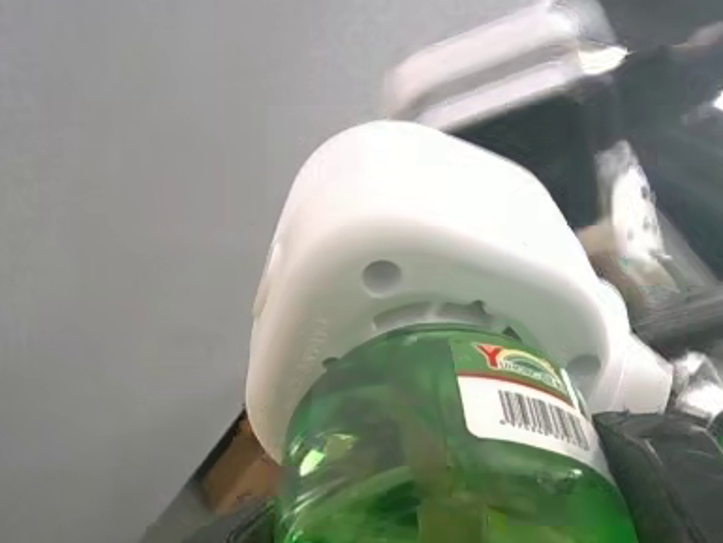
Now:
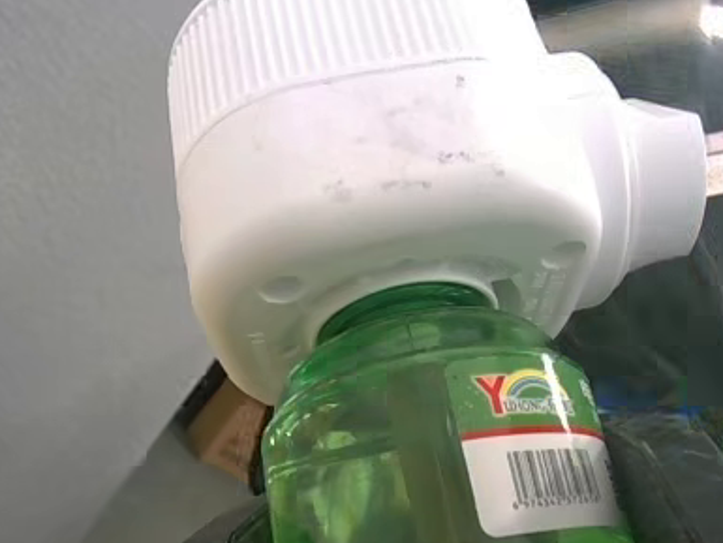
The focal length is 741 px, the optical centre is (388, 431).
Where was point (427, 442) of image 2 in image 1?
moved
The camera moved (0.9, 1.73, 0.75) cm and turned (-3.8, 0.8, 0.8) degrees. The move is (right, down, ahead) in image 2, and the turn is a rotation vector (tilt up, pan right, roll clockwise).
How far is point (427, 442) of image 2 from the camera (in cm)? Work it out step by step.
Same point in image 1: it moved, so can't triangulate
Depth by eye ≈ 7.8 cm
